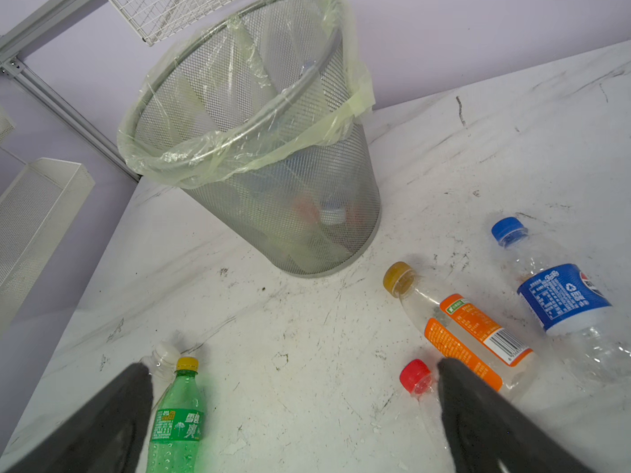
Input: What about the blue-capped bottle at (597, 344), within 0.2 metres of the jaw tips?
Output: no
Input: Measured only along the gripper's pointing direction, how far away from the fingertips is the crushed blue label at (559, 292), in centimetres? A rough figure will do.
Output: About 15 centimetres along the axis.
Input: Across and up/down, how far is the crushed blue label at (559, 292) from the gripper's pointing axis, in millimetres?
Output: To center the crushed blue label at (559, 292) on the tool axis, the gripper moves 249 millimetres right and 105 millimetres down.
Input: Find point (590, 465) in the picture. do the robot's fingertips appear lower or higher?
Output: In the picture, the robot's fingertips appear higher than point (590, 465).
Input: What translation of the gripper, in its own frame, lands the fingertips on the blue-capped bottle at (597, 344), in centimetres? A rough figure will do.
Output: The hand-frame displacement from the fingertips to the blue-capped bottle at (597, 344) is 26 centimetres right, 12 centimetres down and 11 centimetres forward.
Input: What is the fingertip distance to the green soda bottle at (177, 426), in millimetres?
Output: The gap is 374 millimetres.
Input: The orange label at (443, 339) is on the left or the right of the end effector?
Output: From what I can see, right.
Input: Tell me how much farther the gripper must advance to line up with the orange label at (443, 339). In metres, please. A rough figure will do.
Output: 0.15 metres in the pointing direction.
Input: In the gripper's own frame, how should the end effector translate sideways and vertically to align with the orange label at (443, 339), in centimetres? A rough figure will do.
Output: The sideways and vertical offset from the gripper's axis to the orange label at (443, 339) is 16 centimetres right and 16 centimetres down.
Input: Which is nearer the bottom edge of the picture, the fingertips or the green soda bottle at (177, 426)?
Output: The green soda bottle at (177, 426) is nearer the bottom of the picture than the fingertips.
